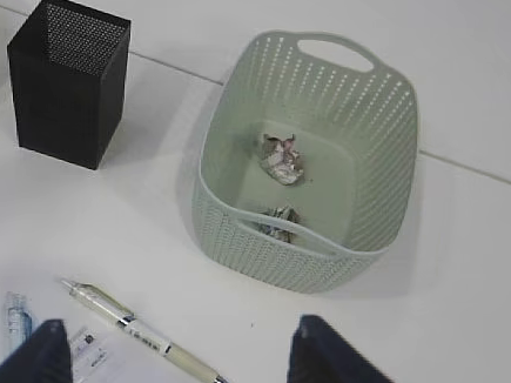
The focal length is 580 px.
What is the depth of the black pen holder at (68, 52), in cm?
48.0
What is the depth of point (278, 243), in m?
0.394
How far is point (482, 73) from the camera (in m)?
0.657
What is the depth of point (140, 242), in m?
0.465
